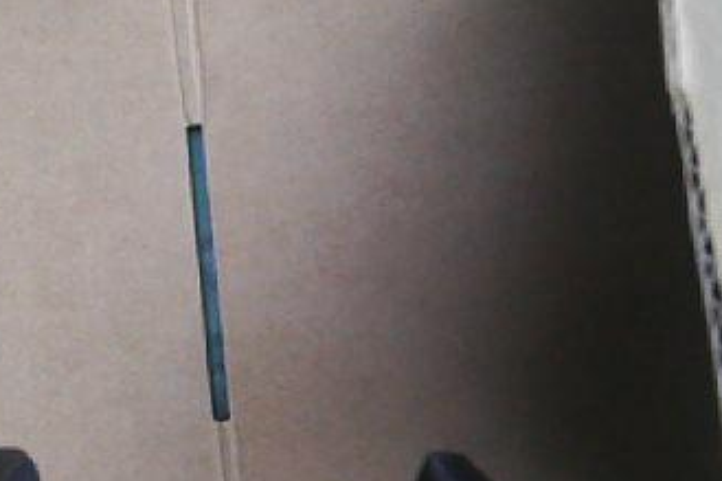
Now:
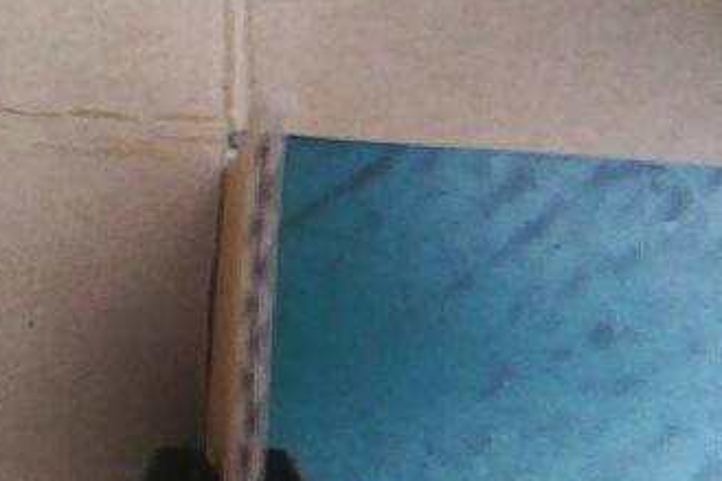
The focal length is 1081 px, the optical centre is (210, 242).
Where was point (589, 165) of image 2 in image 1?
out of view
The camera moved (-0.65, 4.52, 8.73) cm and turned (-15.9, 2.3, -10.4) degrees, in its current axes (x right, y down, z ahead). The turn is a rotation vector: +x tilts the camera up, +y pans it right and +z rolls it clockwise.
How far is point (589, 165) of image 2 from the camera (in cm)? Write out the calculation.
Same point in image 1: out of view, so can't triangulate
Depth by eye ≈ 14.0 cm
